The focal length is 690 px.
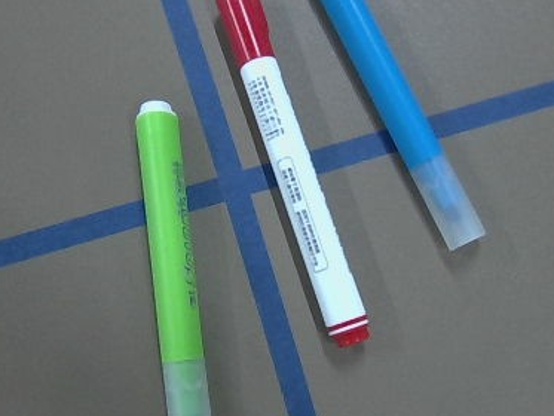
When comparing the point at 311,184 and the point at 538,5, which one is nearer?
the point at 311,184

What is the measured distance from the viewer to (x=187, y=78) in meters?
0.28

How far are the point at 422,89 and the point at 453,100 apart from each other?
1.3cm

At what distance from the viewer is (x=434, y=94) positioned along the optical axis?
27.7cm

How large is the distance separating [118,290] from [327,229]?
0.08 meters

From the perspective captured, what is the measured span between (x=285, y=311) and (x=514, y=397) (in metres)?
0.09

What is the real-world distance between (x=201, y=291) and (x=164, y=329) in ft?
0.07

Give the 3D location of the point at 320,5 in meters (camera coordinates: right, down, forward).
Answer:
(0.018, -0.082, 0.285)

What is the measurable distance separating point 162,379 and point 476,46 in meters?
0.18

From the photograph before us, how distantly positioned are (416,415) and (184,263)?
0.338ft

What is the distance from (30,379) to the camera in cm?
25.5

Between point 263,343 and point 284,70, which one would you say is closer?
point 263,343

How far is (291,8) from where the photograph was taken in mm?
284

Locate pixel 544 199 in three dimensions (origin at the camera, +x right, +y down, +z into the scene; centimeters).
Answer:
(10.6, -0.3, 26.8)

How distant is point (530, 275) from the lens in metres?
0.26

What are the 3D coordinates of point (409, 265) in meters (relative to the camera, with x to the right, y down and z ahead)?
(0.051, 0.022, 0.263)

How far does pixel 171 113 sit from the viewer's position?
0.27 meters

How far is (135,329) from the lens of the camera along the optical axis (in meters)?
0.26

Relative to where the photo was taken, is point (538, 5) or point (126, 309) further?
point (538, 5)

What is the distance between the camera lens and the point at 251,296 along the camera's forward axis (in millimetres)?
262

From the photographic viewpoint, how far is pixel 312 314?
26.0 centimetres
